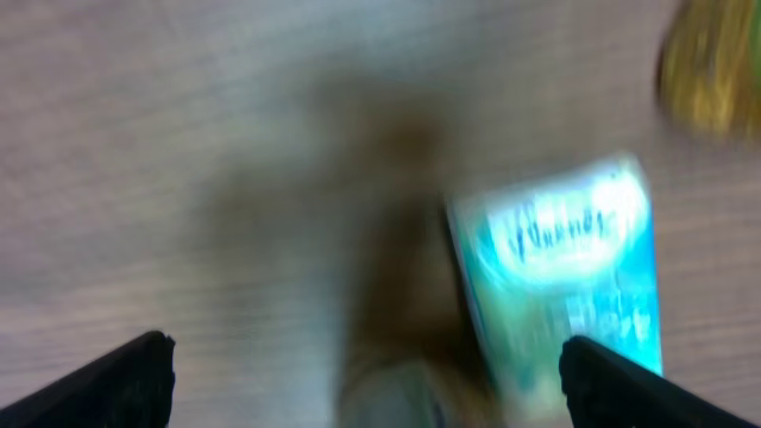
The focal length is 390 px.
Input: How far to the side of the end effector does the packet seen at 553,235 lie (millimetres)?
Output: 50 millimetres right
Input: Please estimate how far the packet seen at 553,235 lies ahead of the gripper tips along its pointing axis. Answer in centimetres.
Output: 2.5 centimetres
